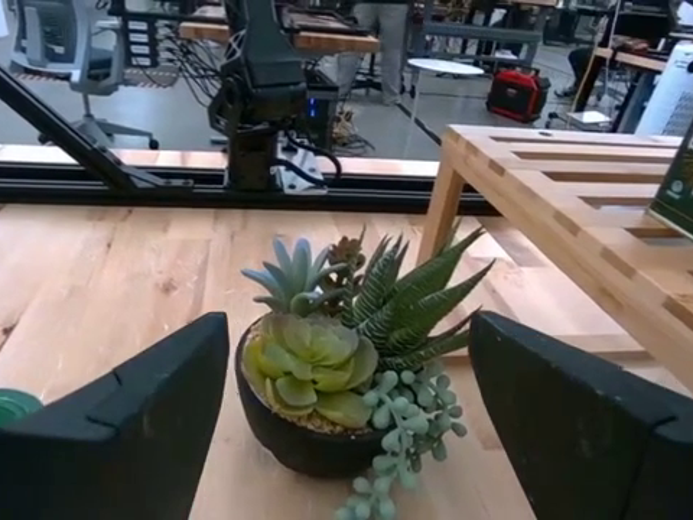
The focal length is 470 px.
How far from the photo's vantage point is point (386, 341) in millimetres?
233

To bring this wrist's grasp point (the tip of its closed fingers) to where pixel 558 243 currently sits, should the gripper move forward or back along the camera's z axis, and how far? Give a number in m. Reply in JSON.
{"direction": "forward", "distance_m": 0.067}

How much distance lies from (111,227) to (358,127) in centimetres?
321.1

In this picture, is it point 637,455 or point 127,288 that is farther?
point 127,288

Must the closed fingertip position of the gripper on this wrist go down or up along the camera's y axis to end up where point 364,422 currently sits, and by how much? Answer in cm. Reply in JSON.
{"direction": "down", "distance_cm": 5.6}

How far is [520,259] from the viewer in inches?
19.46

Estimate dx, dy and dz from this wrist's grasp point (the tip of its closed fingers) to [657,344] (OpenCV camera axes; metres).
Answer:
(0.085, 0.006, 0.027)

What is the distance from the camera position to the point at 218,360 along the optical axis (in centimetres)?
9.3

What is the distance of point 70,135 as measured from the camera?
1.443 feet

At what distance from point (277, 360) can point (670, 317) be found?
0.15 m

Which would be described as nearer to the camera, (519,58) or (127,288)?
(127,288)

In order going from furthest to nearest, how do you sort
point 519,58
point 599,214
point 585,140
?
1. point 519,58
2. point 585,140
3. point 599,214

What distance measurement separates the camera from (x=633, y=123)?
3.31 m

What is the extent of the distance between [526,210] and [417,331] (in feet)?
0.24

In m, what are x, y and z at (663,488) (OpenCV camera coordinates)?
(0.038, 0.028, 0.060)

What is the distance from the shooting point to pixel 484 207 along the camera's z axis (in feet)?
1.87

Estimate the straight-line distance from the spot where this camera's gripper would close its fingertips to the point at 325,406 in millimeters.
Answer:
116

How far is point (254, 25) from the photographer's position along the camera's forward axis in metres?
0.44

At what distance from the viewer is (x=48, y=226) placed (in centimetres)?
43.1

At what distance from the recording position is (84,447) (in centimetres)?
4.8

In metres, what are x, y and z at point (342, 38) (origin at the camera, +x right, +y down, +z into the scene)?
(-0.018, -0.830, 1.744)

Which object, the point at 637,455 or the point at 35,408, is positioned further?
the point at 35,408

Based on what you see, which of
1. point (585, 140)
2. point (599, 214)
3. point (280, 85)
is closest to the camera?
point (599, 214)

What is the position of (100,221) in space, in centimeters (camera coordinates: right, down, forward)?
(-25.0, -3.9, 45.2)

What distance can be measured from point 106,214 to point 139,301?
159 millimetres

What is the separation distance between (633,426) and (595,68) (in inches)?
158.83

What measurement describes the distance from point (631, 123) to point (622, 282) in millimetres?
3765
